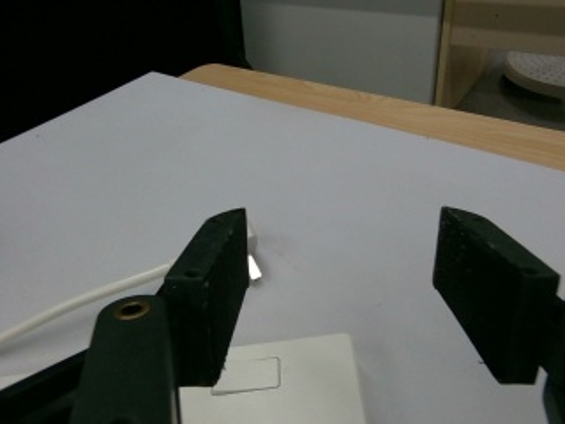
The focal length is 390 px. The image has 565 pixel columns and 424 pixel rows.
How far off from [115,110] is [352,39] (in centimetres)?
113.3

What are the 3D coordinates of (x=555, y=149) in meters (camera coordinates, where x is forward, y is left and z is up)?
(0.322, -0.242, 0.056)

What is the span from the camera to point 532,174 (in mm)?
274

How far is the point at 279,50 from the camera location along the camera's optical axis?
1562 mm

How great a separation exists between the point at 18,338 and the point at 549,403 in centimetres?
26.7

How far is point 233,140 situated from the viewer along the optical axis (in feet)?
1.225

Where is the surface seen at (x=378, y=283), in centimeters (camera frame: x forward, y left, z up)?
(22.3, -5.7, -4.2)

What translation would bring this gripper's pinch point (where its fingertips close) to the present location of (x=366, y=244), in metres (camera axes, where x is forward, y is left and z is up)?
(0.137, -0.038, -0.015)

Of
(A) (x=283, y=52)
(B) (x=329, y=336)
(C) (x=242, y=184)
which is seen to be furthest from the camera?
(A) (x=283, y=52)

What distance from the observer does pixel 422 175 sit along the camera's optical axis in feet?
0.956

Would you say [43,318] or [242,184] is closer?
[43,318]

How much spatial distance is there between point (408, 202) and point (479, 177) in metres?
0.062

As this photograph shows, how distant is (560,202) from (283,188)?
19.8cm

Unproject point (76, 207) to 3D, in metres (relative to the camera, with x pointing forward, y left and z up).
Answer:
(0.328, 0.169, 0.004)

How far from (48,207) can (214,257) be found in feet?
1.016

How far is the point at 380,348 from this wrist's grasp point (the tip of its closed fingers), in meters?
0.108

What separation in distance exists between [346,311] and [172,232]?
0.471ft

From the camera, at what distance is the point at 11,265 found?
11.26 inches

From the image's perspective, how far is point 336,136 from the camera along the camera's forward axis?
352 millimetres

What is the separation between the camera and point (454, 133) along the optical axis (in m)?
0.363

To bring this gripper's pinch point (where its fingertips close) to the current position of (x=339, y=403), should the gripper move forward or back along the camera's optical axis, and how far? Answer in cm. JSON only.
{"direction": "forward", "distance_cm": 4.2}

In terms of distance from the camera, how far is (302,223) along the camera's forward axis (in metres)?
0.273

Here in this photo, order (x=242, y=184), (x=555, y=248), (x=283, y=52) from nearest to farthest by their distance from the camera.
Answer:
(x=555, y=248) → (x=242, y=184) → (x=283, y=52)

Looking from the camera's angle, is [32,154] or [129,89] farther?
[129,89]

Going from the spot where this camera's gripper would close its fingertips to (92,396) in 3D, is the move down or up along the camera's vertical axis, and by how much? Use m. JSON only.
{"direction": "down", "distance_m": 0.018}

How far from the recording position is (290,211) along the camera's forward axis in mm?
284

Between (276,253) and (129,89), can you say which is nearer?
(276,253)
